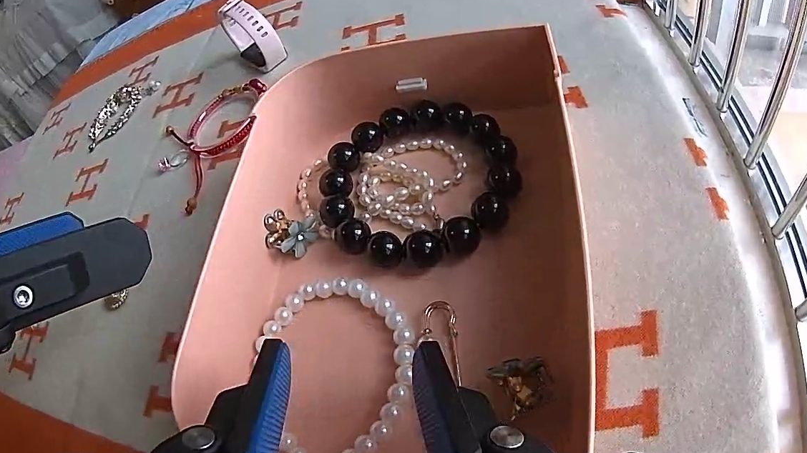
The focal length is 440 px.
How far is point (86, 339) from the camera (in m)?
0.269
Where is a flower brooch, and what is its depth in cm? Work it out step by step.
Pixel: (288, 236)
Edges: (266, 229), (318, 238)
Span in the image = sqrt((318 - 266)^2 + (238 - 229)^2) = 53 px
Actual span ≈ 2.7 cm
Depth = focal length * actual span / span in the image = 440 * 2.7 / 53 = 22.4 cm
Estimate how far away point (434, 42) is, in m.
0.200
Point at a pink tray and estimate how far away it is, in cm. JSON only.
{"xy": [519, 297], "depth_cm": 17.3}
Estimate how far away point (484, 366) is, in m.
0.164
